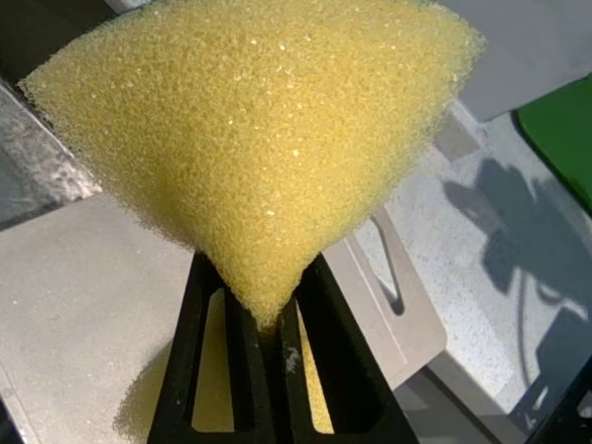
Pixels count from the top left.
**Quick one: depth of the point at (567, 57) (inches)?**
Maybe 19.0 inches.

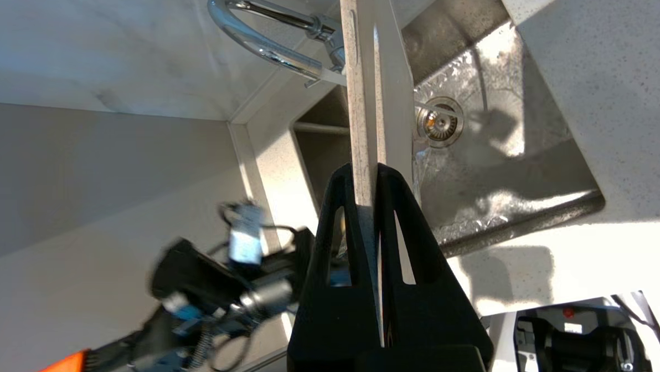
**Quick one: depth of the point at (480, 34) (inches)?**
Maybe 30.3 inches.

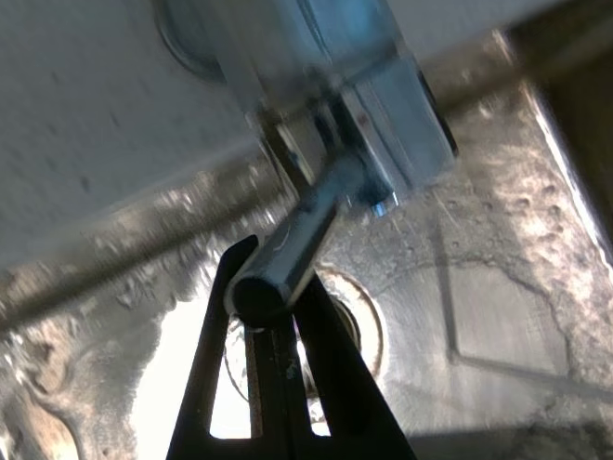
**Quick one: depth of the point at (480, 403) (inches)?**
Maybe 19.1 inches.

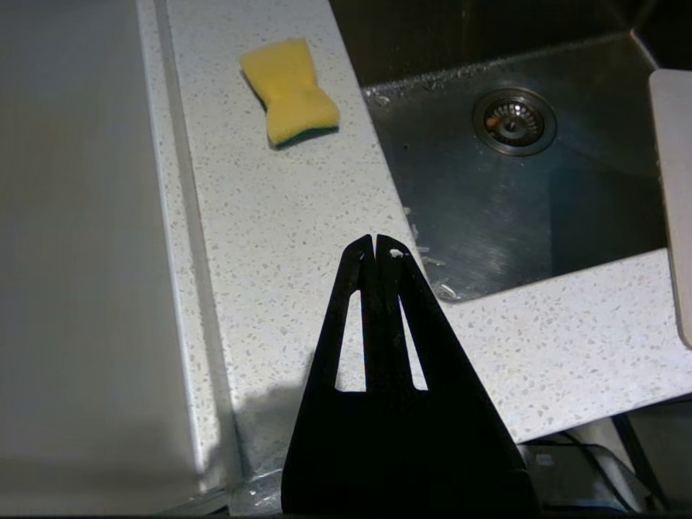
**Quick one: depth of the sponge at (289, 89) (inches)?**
Maybe 15.1 inches.

